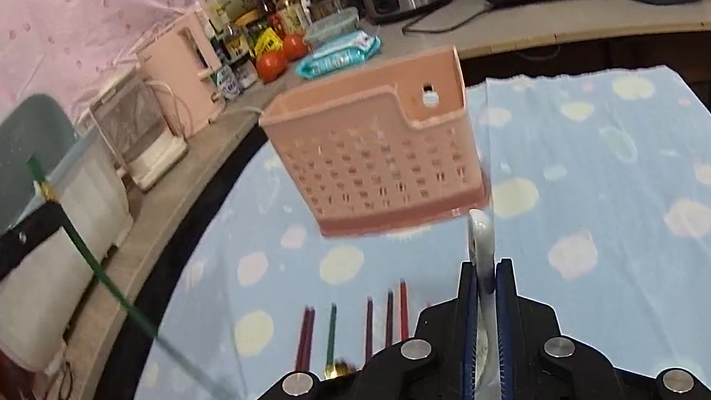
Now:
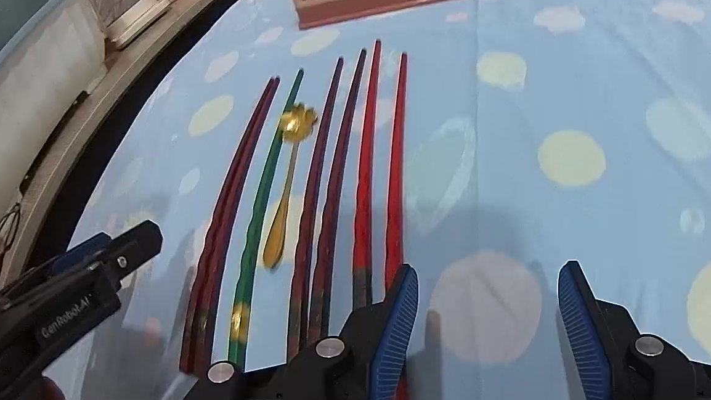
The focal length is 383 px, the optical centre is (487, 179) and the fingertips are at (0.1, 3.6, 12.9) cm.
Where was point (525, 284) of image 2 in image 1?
out of view
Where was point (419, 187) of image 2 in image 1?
out of view
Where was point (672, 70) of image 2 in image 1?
[677, 324]
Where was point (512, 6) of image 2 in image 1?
[527, 226]
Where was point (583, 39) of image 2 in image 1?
[597, 278]
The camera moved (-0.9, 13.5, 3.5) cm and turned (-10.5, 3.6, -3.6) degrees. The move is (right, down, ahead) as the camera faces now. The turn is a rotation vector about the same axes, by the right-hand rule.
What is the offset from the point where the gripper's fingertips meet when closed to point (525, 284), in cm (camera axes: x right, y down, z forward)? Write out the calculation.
Match in image 1: out of view, so can't triangulate
Estimated depth ≈ 15.2 cm
Right of the camera ≈ 1.6 cm
Down from the camera ≈ 4.3 cm
Offset = (right, down, depth) − fingertips = (1.6, 4.3, 15.2) − (0.1, 3.6, 12.9) = (1.5, 0.7, 2.3) cm
Is that point where the fingertips would close? no
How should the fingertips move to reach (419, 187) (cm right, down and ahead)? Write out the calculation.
Match in image 1: out of view, so can't triangulate
Estimated depth ≈ 19.0 cm
Right of the camera = (x − centre x) × depth / focal length = (419 − 487) × 19.0 / 383 = -3.4 cm
Down from the camera = (y − centre y) × depth / focal length = (187 − 179) × 19.0 / 383 = 0.4 cm
Offset = (right, down, depth) − fingertips = (-3.4, 0.4, 19.0) − (0.1, 3.6, 12.9) = (-3.5, -3.2, 6.1) cm
Is that point where the fingertips would close? no
